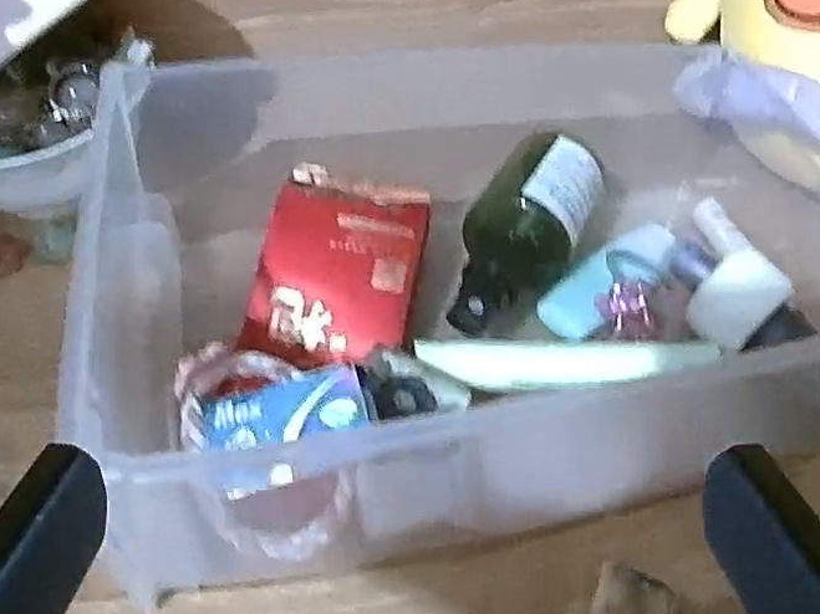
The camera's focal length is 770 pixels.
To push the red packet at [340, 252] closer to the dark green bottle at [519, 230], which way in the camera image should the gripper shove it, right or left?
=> right
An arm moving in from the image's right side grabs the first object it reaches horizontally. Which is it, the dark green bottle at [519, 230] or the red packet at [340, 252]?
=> the dark green bottle
